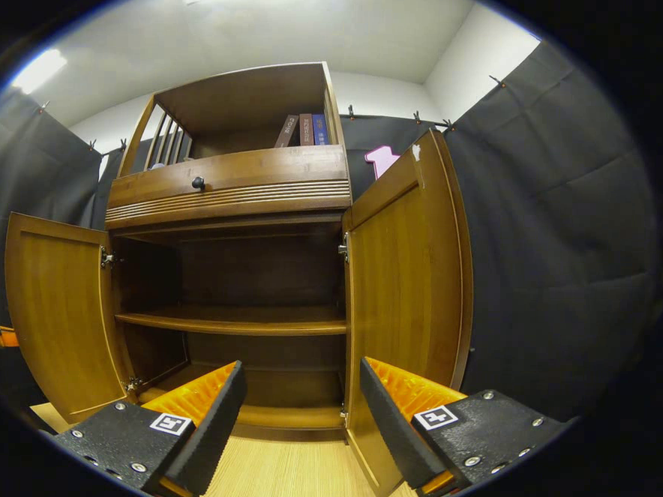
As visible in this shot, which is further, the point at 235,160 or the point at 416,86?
the point at 416,86

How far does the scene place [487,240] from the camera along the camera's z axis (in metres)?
0.981

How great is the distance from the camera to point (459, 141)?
3.719 ft

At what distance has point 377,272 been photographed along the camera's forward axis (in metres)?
0.307

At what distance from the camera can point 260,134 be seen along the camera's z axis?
2.983 feet

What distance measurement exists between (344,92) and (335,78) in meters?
0.328

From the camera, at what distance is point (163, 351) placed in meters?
0.593

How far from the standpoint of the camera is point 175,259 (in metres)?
0.774

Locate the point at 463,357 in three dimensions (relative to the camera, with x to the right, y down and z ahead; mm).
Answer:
(94, 83, 132)

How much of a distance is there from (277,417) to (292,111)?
117.5 cm

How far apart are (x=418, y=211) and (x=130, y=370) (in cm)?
75.7

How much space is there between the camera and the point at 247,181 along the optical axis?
434 mm

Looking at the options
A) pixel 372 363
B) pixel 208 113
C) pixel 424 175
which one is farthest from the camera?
pixel 208 113

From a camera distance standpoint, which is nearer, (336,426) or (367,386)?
(367,386)

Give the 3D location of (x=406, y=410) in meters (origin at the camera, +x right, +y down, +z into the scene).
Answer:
(0.038, 0.083, 0.083)

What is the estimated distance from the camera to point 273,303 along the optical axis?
80.7cm

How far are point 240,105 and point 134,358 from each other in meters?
1.051

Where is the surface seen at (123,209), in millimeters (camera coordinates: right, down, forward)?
(-486, -109, 404)

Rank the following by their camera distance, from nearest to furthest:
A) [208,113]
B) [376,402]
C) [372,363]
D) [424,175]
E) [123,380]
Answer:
[376,402], [372,363], [424,175], [123,380], [208,113]

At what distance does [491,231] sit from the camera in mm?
956

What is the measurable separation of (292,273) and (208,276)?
31.8cm

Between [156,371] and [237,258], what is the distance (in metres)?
0.545

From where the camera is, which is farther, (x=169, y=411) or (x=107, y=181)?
(x=107, y=181)
